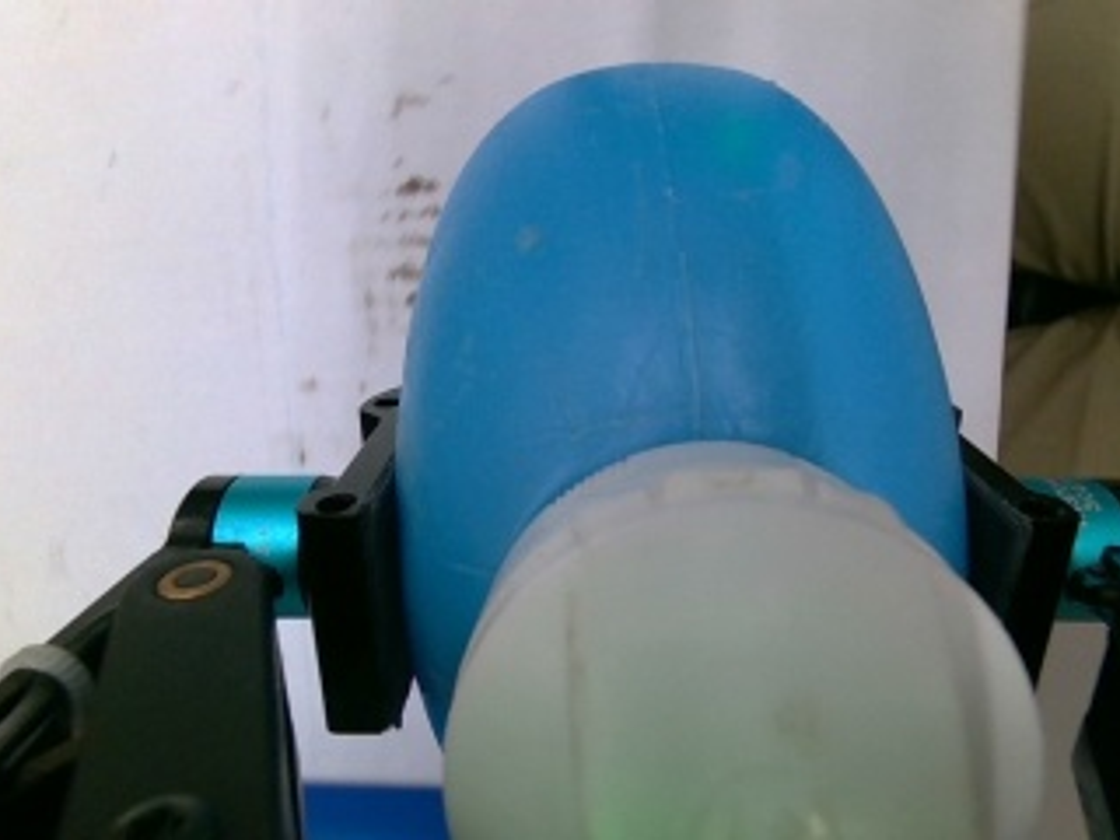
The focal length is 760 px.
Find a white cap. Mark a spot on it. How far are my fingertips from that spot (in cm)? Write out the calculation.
Where the fingertips would meet: at (649, 470), depth ≈ 11.4 cm
White cap: at (740, 670), depth ≈ 5.4 cm
Forward = object depth − fingertip depth = 5.4 − 11.4 = -6.0 cm
Right of the fingertips ≈ 0.1 cm
Down from the fingertips ≈ 1.0 cm
Straight-line distance = √(forward² + right² + down²) = √((-6.0)² + 0.1² + 1.0²) = 6.1 cm
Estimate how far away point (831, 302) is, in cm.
8.1
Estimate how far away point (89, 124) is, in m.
0.315
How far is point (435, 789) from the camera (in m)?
0.344
